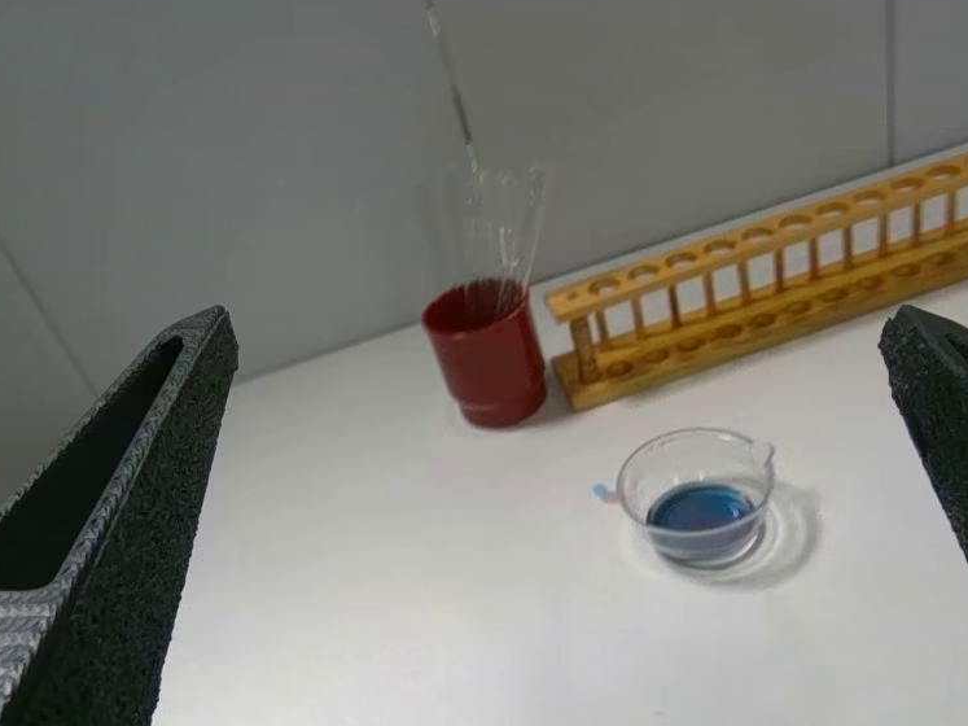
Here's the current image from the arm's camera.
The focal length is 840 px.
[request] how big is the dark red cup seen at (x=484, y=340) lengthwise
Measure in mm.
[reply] I'd guess 110 millimeters.
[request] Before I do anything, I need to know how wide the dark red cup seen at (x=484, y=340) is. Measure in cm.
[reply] About 7.1 centimeters, judging by the image.
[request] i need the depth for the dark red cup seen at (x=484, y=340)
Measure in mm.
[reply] It's about 584 millimeters away.
